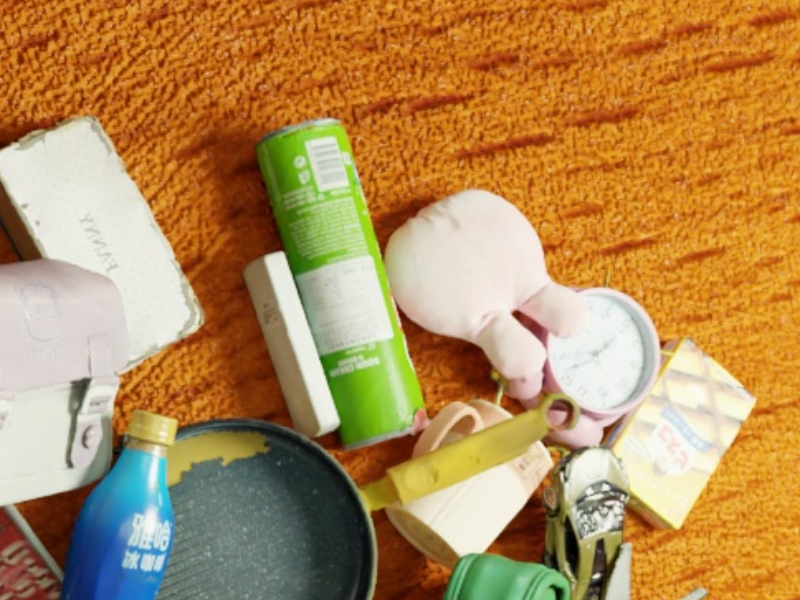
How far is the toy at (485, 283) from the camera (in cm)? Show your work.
Opposite edges: (409, 219), (566, 335)
True size parallel to the image plane ≈ 14.8 cm
Size in the image = √((566 − 409)² + (335 − 219)²) = 195 px
Focal length ≈ 1520 px
Depth = focal length × true size ÷ size in the image = 1520 × 14.8 ÷ 195 = 115.4 cm
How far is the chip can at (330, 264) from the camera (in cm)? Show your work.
Opposite edges: (297, 125), (389, 440)
True size parallel to the image plane ≈ 24.1 cm
Size in the image = √((389 − 297)² + (440 − 125)²) = 328 px
Depth = focal length × true size ÷ size in the image = 1520 × 24.1 ÷ 328 = 111.7 cm
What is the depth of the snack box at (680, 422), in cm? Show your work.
Opposite edges: (726, 370), (630, 505)
True size parallel to the image plane ≈ 13.6 cm
Size in the image = √((726 − 630)² + (505 − 370)²) = 166 px
Depth = focal length × true size ÷ size in the image = 1520 × 13.6 ÷ 166 = 124.5 cm
